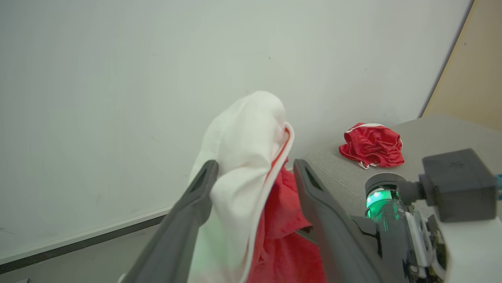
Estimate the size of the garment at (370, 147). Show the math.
True size: about 12.5 cm
Opposite edges: (368, 123), (372, 166)
Size in pixels = sqrt((372 - 368)^2 + (166 - 123)^2) = 43 px
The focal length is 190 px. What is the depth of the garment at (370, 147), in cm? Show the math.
Distance from the camera = focal length * true size / size in pixels = 190 * 12.5 / 43 = 55.2 cm
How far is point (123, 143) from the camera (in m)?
0.572
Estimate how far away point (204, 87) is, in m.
0.609
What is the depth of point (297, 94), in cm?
79.6
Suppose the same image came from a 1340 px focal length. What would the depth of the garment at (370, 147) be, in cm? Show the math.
Distance from the camera = focal length * true size / size in pixels = 1340 * 12.5 / 43 = 389.5 cm
